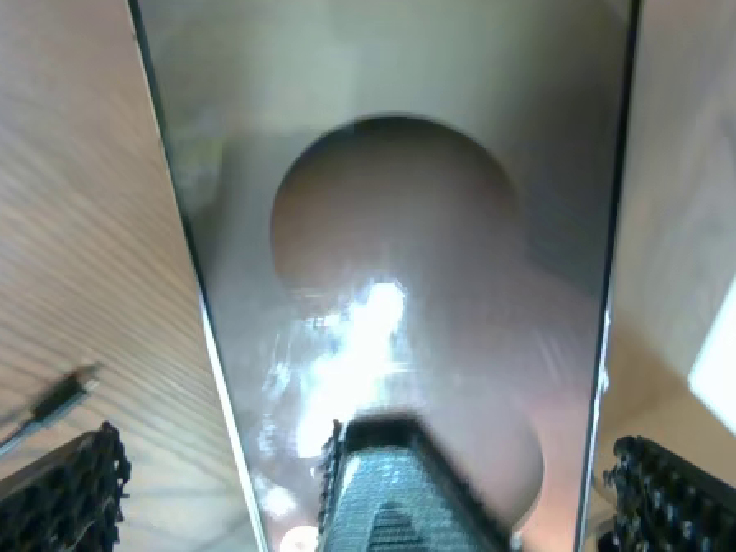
Query: the point at (160,149) vs the point at (718,364), which is further away
Result: point at (718,364)
Query: the point at (4,425) vs the point at (81,547), which is further away
Result: point at (4,425)
Query: the point at (73,392) vs the point at (730,277), which is further away
Result: point at (730,277)
Query: What depth does the camera see the point at (661,453) at, in cm? Roughly is fine. Digits only.
Result: 8
Query: How far is the point at (730,277) located from the point at (718,364), in cm? Roughly is fine. Digits only.
Result: 25
Query: What's the as-the-crow-flies distance from the point at (160,149) to the point at (81,547), in cm? Roughly is fine. Digits only.
Result: 14
